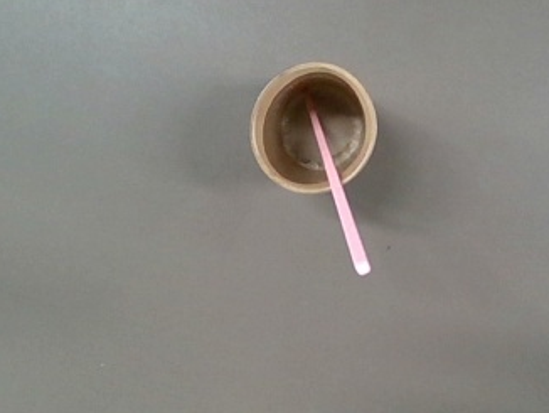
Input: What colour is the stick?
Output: The stick is pink with a white tip.
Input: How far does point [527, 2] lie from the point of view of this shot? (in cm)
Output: About 51.0 cm
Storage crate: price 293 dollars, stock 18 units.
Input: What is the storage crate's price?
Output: The storage crate's price is 293 dollars.
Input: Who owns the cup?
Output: Can't tell from the photo.
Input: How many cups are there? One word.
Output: One
